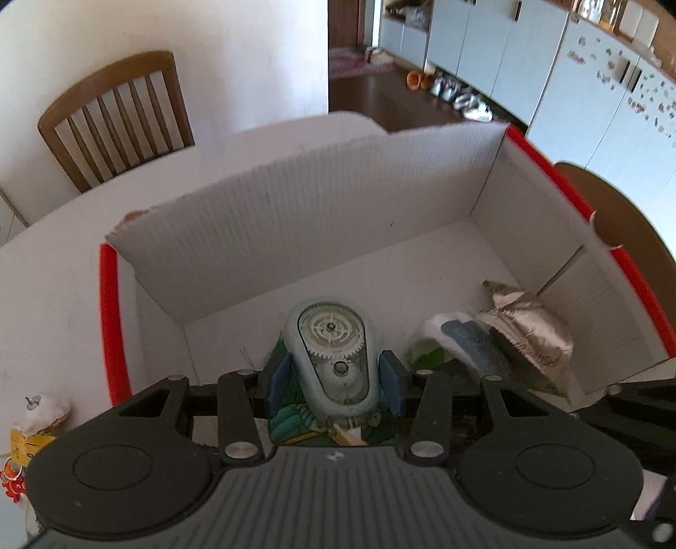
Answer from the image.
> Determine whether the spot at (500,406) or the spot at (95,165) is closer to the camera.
spot at (500,406)
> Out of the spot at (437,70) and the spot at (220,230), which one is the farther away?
spot at (437,70)
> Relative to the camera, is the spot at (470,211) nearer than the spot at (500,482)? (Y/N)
N
